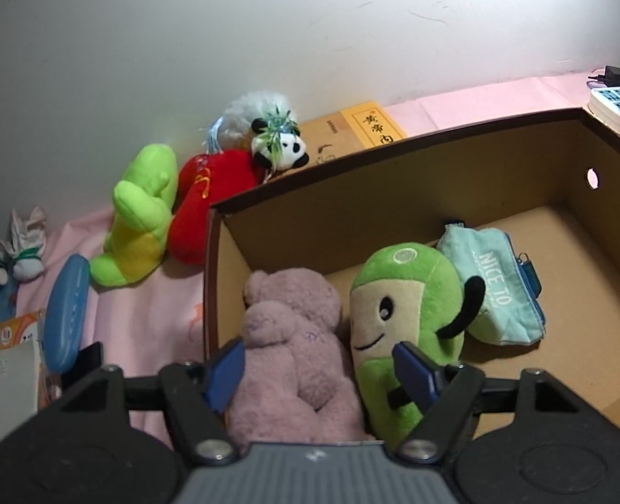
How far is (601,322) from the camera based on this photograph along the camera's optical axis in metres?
0.210

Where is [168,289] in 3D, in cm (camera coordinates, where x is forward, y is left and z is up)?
(36.5, 15.7, -4.1)

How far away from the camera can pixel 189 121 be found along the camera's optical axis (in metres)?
0.441

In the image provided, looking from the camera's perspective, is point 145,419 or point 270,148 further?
point 270,148

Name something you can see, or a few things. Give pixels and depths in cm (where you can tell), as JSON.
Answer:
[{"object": "mauve teddy bear", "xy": [293, 354], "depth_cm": 18.7}, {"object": "brown cardboard box", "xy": [402, 147], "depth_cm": 23.3}, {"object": "teal pouch", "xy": [491, 288]}, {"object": "red plush", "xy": [209, 203]}, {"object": "blue case", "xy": [65, 312], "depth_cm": 31.3}, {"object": "green plush", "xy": [138, 227], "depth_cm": 33.5}]

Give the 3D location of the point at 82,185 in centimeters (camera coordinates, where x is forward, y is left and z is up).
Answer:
(46.0, 35.8, 10.7)

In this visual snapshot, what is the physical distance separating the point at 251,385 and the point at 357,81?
431 mm

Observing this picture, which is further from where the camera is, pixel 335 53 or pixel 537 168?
pixel 335 53

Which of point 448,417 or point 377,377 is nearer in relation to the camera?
point 448,417

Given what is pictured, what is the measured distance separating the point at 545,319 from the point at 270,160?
1.050 feet

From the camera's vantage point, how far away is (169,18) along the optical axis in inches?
13.17

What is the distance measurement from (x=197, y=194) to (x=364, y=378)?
0.884 ft

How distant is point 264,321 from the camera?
0.179 metres

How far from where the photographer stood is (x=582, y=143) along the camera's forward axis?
23.4 centimetres

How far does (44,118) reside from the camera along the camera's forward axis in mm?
368

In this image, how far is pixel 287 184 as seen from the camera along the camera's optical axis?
23.7 centimetres

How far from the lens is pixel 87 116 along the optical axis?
39.1cm

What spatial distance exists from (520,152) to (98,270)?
460mm
